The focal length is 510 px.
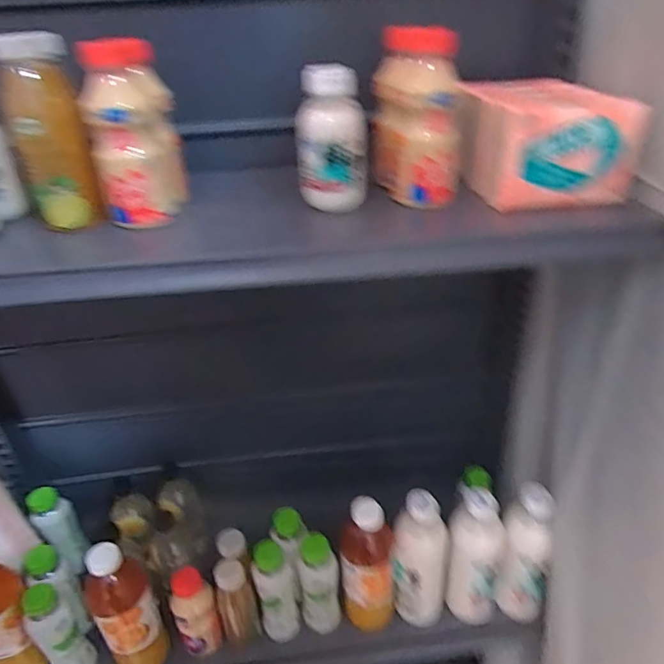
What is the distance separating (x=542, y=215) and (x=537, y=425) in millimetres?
447

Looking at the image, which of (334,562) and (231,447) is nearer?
(334,562)

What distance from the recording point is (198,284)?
1.448ft

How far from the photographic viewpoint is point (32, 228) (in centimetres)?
52.3

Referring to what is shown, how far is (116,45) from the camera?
1.478 feet

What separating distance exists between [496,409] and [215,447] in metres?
0.547

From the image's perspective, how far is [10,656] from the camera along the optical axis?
755 mm

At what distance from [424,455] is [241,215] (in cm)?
70.2

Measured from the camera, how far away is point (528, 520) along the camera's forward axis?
2.443 feet

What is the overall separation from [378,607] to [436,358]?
0.419 metres

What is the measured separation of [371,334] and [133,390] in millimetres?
424

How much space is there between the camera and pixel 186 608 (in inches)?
29.15

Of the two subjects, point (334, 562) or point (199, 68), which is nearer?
point (199, 68)

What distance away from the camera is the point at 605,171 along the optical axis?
0.491m

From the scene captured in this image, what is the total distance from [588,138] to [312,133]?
260mm

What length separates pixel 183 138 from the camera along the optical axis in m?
0.681

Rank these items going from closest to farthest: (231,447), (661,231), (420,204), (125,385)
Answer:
(661,231) < (420,204) < (125,385) < (231,447)

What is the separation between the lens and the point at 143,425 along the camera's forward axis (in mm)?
928

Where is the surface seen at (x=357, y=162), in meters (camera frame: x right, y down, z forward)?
(0.026, -0.169, 0.510)

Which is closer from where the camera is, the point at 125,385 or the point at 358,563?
the point at 358,563

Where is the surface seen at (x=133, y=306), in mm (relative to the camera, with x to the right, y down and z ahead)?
(-304, -39, 789)

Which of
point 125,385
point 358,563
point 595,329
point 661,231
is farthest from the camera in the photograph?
point 125,385

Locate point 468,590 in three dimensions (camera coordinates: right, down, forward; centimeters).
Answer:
(21.9, 41.6, 81.0)
